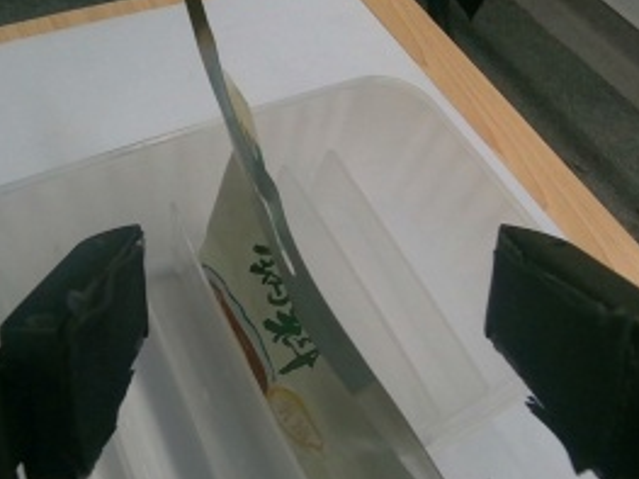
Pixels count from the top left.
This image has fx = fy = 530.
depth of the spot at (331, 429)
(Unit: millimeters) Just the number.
171
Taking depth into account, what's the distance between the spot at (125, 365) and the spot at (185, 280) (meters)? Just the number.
0.184
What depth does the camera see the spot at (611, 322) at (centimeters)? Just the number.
7.2
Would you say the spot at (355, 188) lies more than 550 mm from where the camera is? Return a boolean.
false
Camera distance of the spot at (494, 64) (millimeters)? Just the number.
1422
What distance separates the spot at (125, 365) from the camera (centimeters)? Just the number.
8.3
